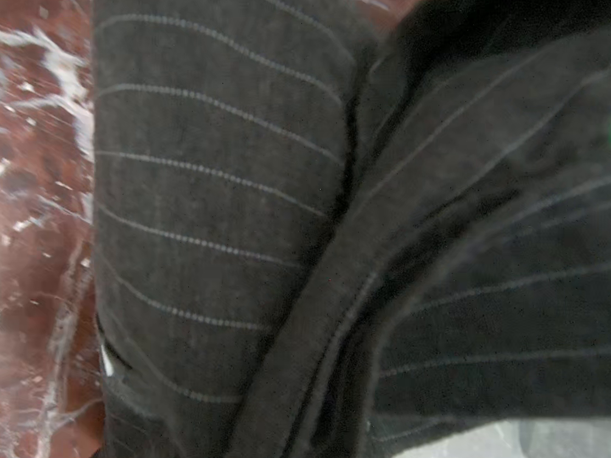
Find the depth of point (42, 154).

Roughly 6.1 in.

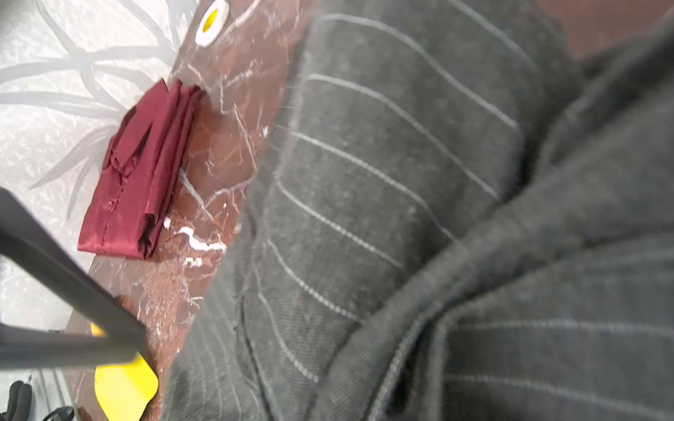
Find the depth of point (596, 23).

Roughly 6.9 in.

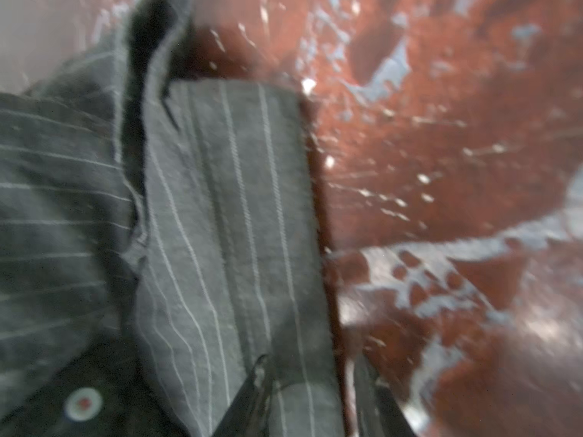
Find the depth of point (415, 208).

Roughly 3.0 in.

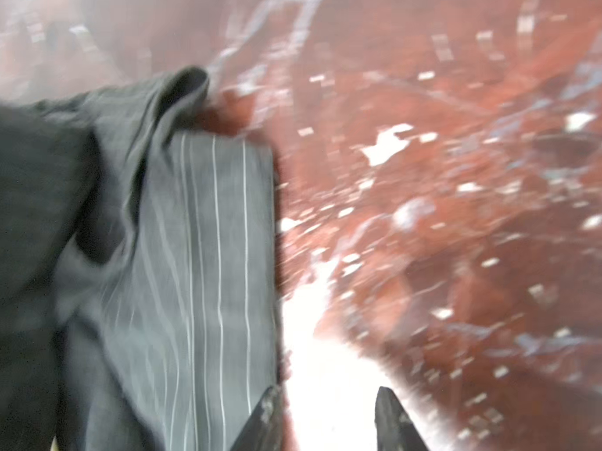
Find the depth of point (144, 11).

Roughly 6.8 in.

